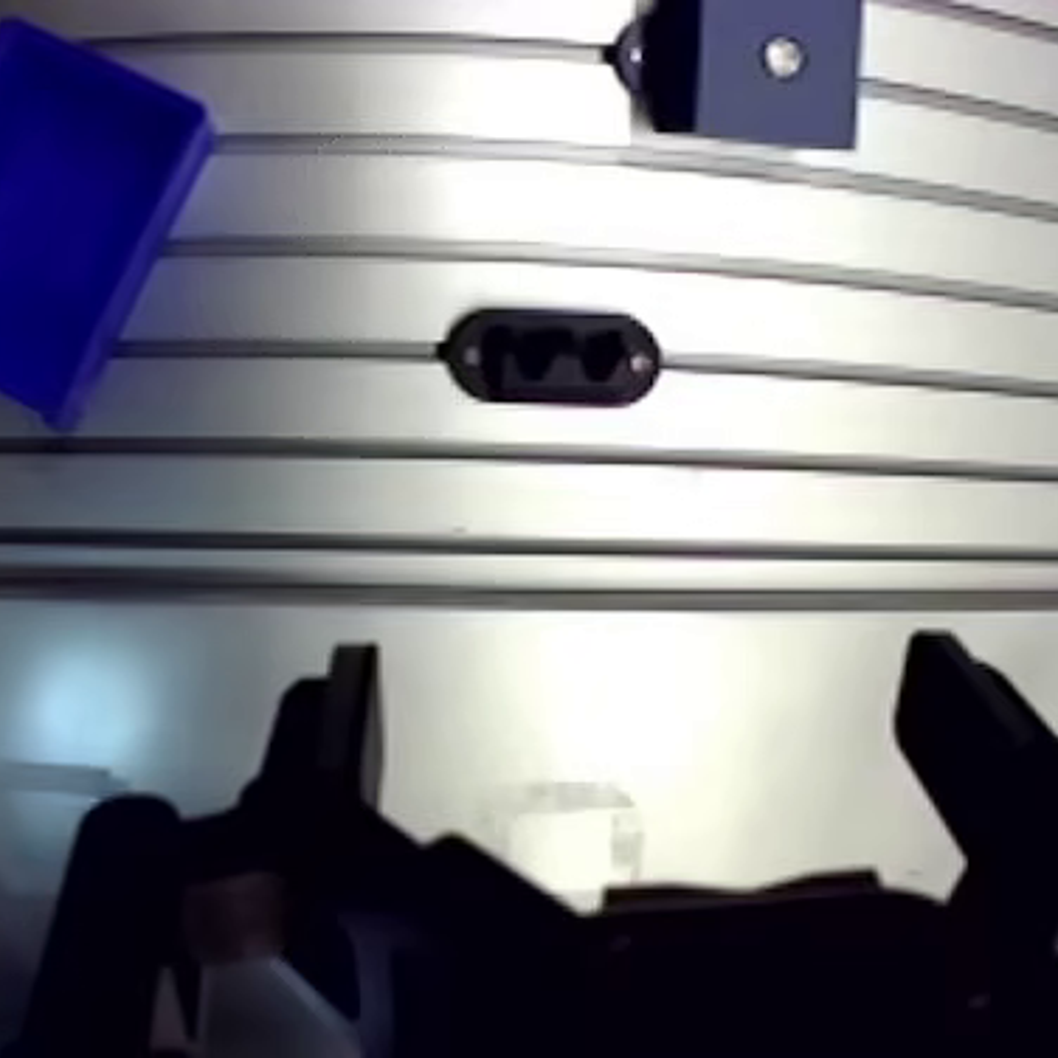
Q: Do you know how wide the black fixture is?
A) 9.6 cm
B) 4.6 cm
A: B) 4.6 cm
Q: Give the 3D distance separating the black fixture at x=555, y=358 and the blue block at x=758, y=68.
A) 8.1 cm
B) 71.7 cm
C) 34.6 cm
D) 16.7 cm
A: D) 16.7 cm
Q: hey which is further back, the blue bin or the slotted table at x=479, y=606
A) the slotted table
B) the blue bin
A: A) the slotted table
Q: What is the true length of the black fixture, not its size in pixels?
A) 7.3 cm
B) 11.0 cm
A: B) 11.0 cm
